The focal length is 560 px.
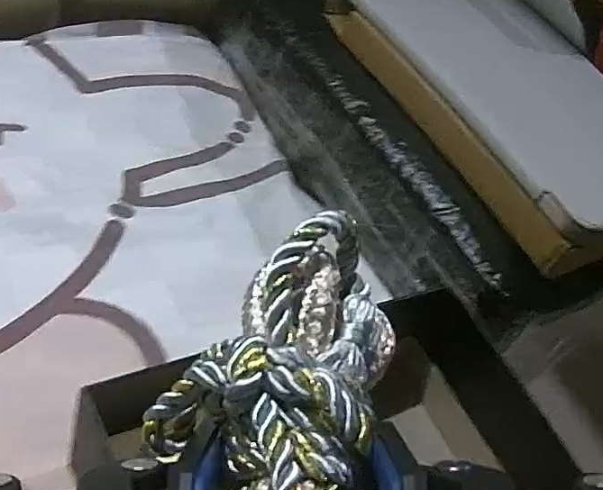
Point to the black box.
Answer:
(468, 335)

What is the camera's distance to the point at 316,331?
5.11 inches

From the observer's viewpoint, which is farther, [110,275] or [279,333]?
[110,275]

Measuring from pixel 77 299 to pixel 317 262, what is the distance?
0.194 meters

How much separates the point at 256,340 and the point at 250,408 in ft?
0.050

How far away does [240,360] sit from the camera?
0.117 m

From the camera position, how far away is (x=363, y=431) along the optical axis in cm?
11.0

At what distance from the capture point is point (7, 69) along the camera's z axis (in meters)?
0.372

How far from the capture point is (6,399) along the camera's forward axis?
235 mm

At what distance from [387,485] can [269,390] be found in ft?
0.102

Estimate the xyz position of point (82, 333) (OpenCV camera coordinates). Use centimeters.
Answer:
(-11.3, 4.7, 27.4)

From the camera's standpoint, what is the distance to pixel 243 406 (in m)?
0.112

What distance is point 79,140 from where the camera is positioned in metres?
0.358

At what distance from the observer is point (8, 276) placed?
0.277 metres

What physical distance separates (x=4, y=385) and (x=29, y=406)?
0.66 inches

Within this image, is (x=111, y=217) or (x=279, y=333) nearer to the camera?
(x=279, y=333)

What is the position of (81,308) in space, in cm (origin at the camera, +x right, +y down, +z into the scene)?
(-11.7, 3.4, 28.3)
